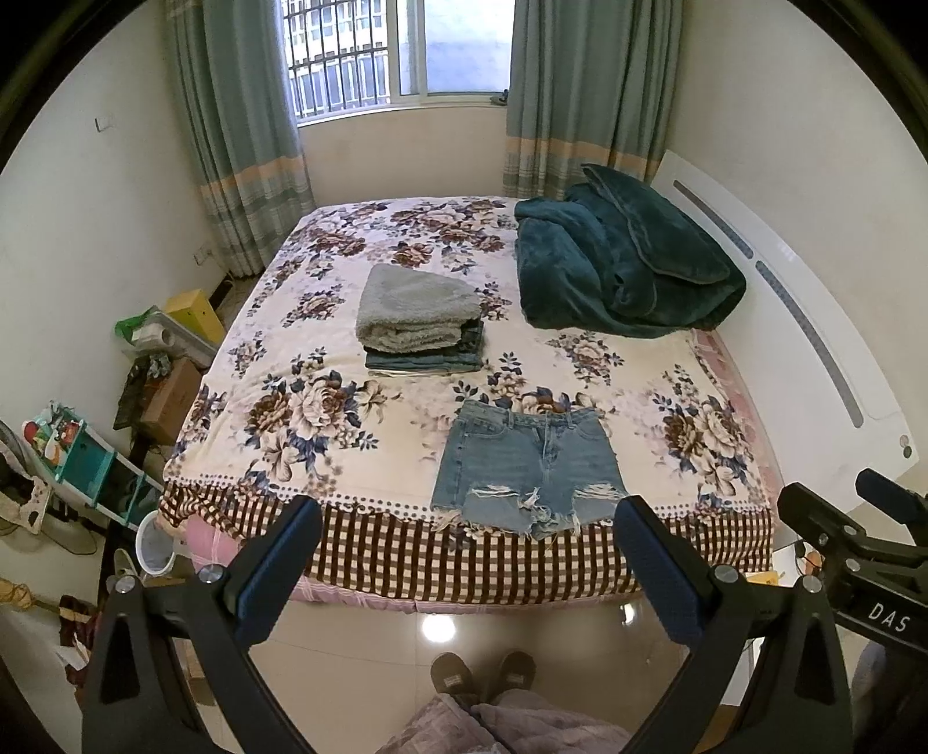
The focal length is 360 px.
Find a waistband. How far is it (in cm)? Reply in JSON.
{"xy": [475, 409], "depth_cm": 91.3}
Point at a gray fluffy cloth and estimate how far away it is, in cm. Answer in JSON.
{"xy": [410, 310], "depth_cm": 81.4}
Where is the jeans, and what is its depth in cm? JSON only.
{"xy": [539, 475], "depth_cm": 80.1}
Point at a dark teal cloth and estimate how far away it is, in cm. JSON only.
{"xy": [610, 257], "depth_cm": 103.6}
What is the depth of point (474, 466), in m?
0.815
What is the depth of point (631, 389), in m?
0.965
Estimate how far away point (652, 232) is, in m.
0.969
